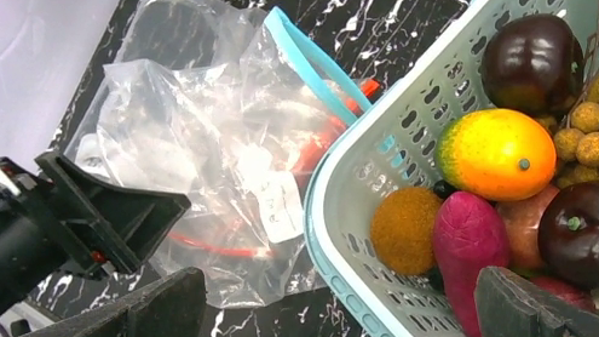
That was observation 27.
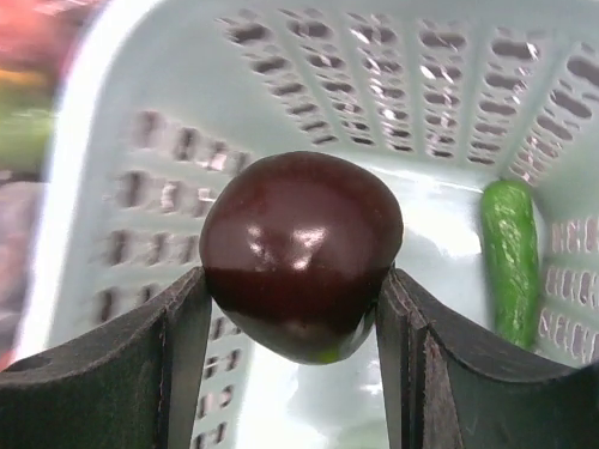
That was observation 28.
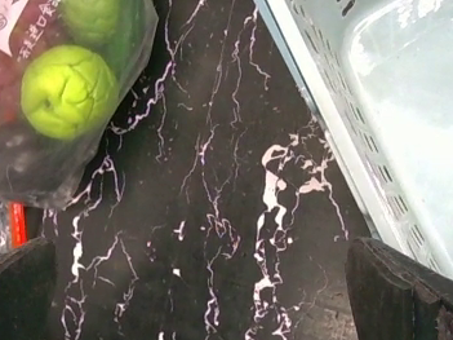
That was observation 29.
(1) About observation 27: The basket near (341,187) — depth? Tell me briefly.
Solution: 30.0 cm from the camera.
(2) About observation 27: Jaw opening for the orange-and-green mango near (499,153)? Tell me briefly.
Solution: Just about 7.6 cm.
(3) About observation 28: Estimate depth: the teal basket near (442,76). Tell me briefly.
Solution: Roughly 16.7 cm from the viewpoint.
